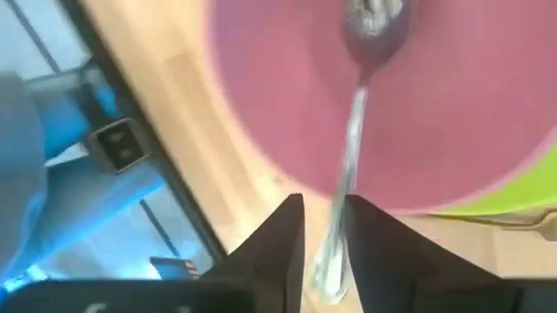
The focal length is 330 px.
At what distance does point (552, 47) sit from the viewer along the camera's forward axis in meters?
0.111

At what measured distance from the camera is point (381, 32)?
6.88 inches

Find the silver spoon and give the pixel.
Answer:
(361, 100)

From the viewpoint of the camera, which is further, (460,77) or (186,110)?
(186,110)

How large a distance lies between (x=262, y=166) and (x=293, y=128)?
110 millimetres

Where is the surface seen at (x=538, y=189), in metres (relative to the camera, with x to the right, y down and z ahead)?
(0.144, 0.018, 0.176)

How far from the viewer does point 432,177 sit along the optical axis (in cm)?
14.9

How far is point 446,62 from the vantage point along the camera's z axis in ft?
0.540

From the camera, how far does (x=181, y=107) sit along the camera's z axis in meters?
0.295

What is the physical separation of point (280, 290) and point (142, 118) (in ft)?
0.973

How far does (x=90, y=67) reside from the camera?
0.318 m

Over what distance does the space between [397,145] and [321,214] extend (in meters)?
0.125

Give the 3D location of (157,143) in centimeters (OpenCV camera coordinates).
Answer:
(-11.9, -1.3, 33.1)

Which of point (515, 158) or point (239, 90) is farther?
point (239, 90)

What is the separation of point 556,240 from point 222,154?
25.5 cm

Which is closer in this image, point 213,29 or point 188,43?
point 213,29

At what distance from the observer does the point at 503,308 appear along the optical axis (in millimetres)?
37

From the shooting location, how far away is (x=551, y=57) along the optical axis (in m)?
0.111
